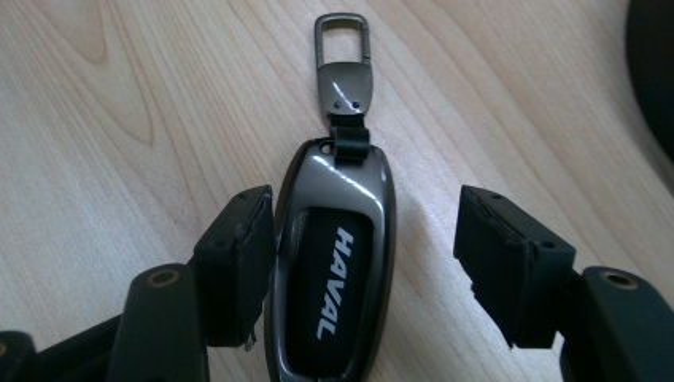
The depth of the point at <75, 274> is 13 centimetres.
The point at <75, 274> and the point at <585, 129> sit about 20 centimetres from each other.
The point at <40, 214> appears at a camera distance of 13 centimetres.
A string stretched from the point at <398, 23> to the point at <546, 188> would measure 9 centimetres.
